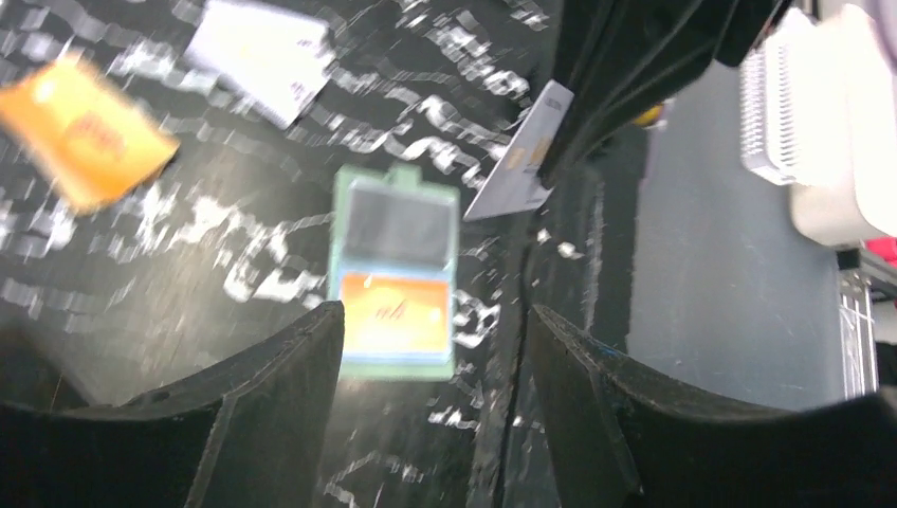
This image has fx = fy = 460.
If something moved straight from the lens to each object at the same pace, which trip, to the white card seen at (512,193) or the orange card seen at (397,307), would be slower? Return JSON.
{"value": "the orange card"}
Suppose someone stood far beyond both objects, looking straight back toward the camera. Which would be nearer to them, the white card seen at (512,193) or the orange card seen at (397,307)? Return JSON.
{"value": "the orange card"}
